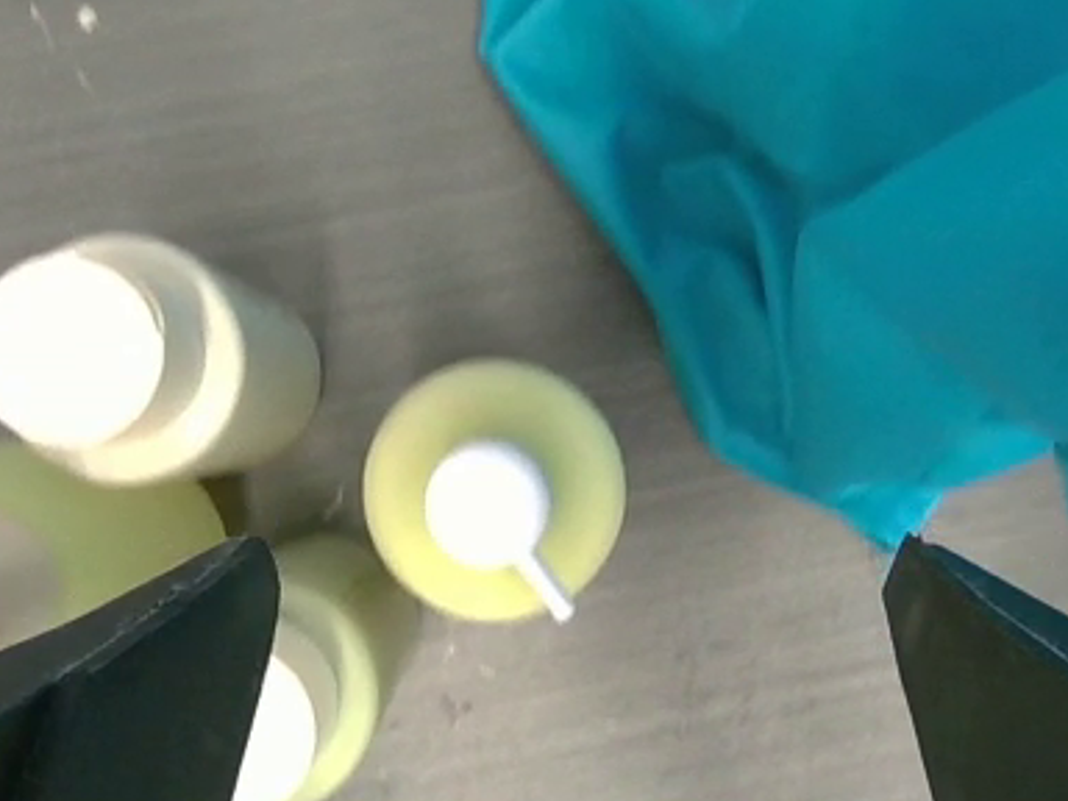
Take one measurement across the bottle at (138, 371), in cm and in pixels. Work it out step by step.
Actual size: about 6.6 cm
Opposite edges: (82, 475), (199, 263)
Size in pixels = sqrt((199 - 82)^2 + (475 - 263)^2) = 242 px
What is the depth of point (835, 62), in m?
0.362
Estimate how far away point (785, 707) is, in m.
0.436
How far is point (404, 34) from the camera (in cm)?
42.4
